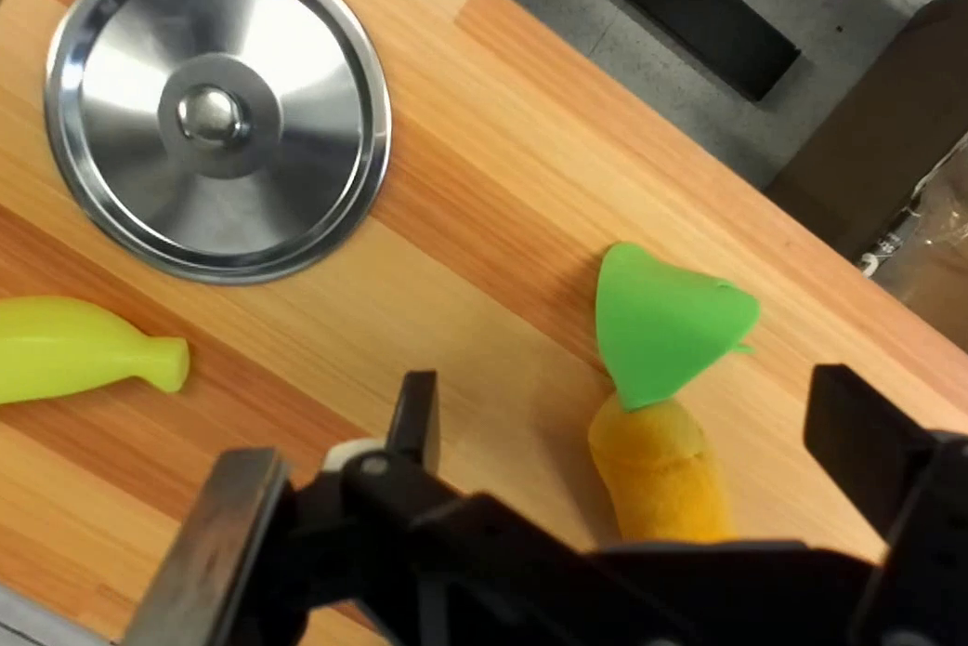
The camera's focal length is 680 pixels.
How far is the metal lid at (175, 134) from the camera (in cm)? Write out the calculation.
True size: about 9.9 cm
Opposite edges: (46, 134), (390, 134)
Size in pixels = 390 - 46 = 344 px
Depth = focal length * true size / size in pixels = 680 * 9.9 / 344 = 19.6 cm
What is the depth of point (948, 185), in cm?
84.4
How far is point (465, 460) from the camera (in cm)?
23.4
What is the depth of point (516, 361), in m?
0.228
